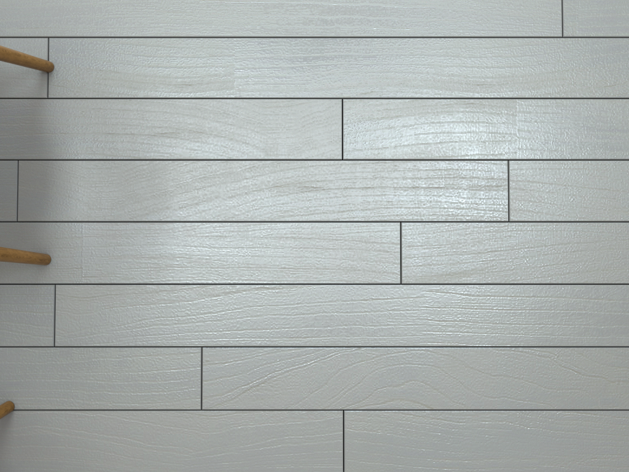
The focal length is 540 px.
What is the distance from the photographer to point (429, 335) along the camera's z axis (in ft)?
3.74

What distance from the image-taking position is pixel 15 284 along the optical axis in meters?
1.16

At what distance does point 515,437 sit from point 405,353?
11.3 inches

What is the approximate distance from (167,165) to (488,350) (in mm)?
778

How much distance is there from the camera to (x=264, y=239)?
1.15 meters

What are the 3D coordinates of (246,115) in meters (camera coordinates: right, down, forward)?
(-0.15, -0.22, 1.15)

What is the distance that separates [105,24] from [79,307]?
1.98 feet

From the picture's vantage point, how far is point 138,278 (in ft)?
3.75

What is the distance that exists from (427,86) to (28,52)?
2.79 ft

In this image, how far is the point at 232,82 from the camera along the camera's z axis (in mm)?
1156

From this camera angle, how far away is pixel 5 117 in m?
1.15

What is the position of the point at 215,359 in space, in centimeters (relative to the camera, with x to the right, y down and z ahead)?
(-21, 29, 114)

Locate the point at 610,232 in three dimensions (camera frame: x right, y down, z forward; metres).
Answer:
(0.62, 0.03, 1.15)

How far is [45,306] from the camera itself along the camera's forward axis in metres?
1.14

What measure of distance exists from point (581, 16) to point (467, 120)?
1.08 feet

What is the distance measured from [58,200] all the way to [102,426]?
48 cm

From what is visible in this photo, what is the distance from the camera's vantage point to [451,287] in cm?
114

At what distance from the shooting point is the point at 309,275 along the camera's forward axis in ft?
3.75
